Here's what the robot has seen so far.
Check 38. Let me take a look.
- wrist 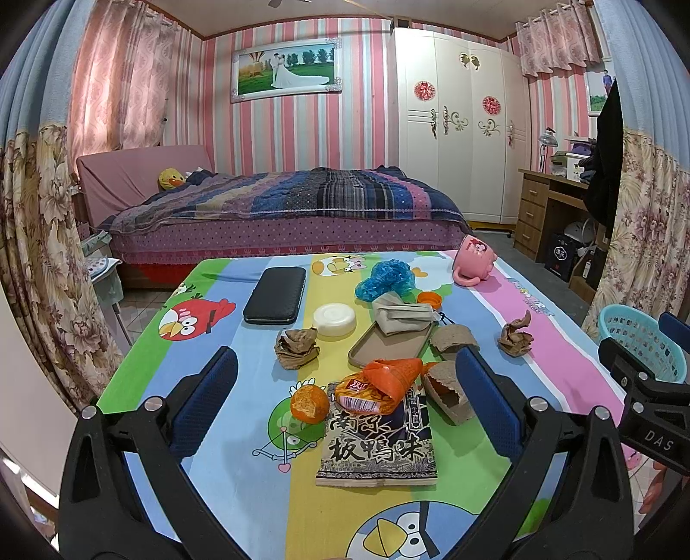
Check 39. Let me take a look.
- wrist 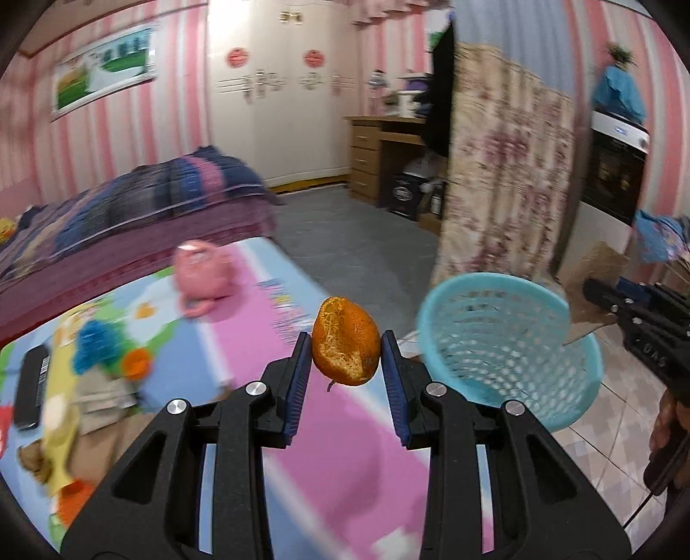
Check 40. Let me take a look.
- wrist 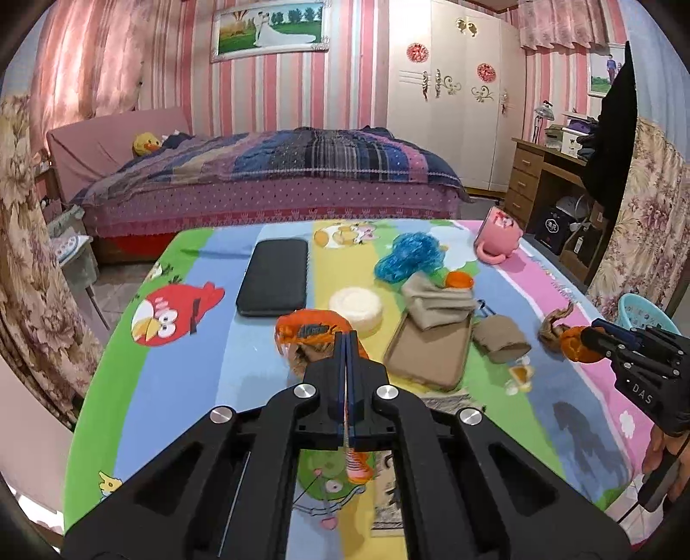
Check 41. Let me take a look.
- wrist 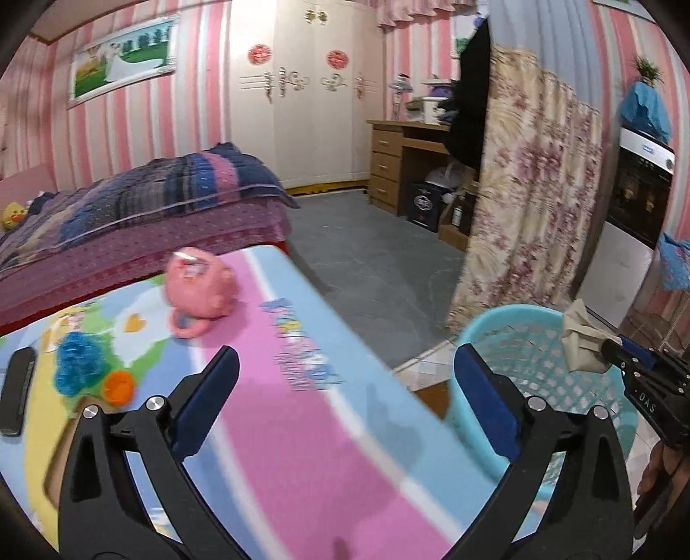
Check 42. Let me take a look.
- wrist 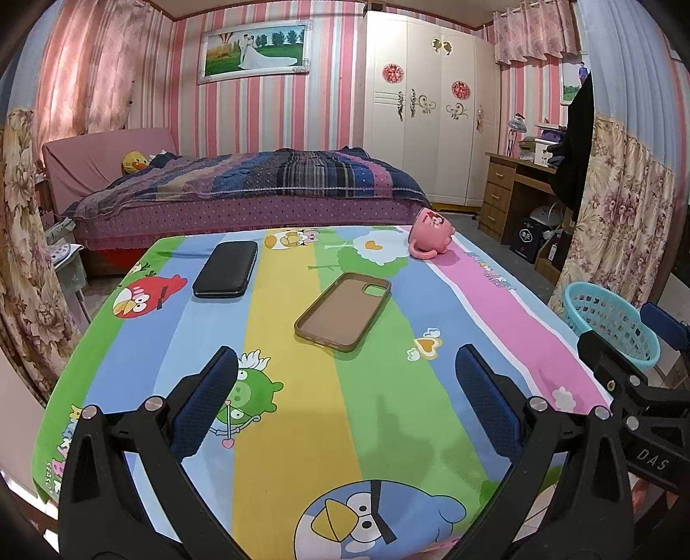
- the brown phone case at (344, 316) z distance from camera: 0.3 meters
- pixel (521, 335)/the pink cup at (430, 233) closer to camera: pixel (521, 335)
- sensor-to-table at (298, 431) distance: 0.2 meters
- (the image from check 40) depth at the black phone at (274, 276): 0.3 meters
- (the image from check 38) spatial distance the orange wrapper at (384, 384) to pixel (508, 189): 3.0 meters
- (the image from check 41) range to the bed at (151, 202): 0.8 meters
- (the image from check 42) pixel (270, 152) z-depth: 2.3 meters
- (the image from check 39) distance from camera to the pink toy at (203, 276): 0.3 meters
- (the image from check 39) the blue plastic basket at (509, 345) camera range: 0.4 meters
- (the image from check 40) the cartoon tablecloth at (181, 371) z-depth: 0.2 meters
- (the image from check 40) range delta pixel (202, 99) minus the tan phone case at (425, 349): 2.0 meters
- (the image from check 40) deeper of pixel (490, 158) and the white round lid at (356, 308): pixel (490, 158)
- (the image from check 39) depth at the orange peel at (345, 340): 0.1 meters
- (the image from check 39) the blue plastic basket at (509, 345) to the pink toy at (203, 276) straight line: 0.5 meters
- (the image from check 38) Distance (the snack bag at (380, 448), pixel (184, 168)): 2.9 meters
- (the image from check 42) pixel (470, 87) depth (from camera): 2.1 meters
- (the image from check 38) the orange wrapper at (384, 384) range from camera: 0.2 meters
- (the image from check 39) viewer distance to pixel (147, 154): 2.0 meters
